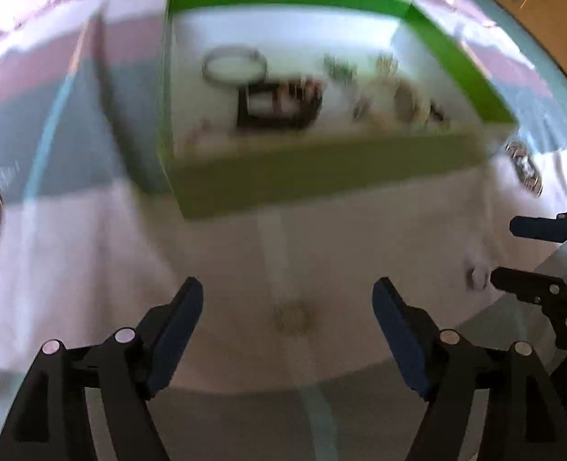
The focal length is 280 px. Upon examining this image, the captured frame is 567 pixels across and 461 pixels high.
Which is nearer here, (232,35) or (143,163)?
(143,163)

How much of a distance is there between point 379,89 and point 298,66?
0.080m

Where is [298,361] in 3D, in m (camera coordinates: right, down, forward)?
(0.009, 0.077, 0.151)

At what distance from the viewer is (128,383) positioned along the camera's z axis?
0.056m

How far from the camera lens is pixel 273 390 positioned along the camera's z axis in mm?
143

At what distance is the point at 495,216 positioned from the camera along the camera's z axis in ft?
0.703

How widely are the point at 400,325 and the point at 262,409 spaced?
4.04 inches

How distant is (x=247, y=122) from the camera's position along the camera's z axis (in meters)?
0.182

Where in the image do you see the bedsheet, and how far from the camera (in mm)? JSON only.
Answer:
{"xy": [241, 263], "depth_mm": 167}

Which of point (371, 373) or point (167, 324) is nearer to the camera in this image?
point (167, 324)

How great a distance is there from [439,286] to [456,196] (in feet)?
0.285

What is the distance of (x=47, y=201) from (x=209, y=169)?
0.147 meters

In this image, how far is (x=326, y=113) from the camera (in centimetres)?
21.8

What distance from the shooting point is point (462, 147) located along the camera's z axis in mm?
178

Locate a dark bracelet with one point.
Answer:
(278, 110)

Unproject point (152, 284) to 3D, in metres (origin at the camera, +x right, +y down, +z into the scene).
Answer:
(-0.078, 0.033, 0.151)

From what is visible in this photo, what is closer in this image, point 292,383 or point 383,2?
point 292,383

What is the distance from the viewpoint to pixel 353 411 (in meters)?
0.144

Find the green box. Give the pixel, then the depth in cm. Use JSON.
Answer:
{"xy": [323, 172], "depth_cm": 16.1}

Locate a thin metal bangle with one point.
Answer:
[235,67]

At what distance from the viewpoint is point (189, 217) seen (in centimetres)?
16.8
